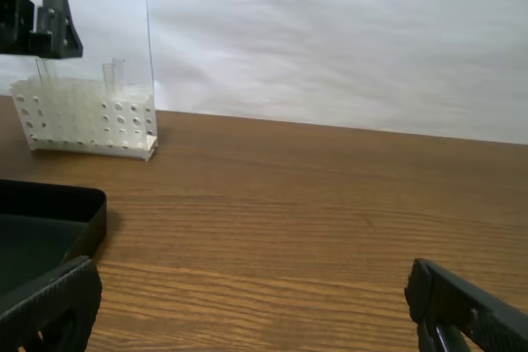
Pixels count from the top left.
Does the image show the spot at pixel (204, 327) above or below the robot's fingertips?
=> The spot at pixel (204, 327) appears below the robot's fingertips in the image.
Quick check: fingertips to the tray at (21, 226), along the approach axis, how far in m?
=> 0.193 m in the pointing direction.
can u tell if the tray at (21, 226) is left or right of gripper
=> It's left for the tray at (21, 226).
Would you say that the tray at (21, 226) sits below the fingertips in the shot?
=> No.
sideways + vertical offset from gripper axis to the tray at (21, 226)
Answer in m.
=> The gripper should go 0.248 m to the left and 0.129 m down.
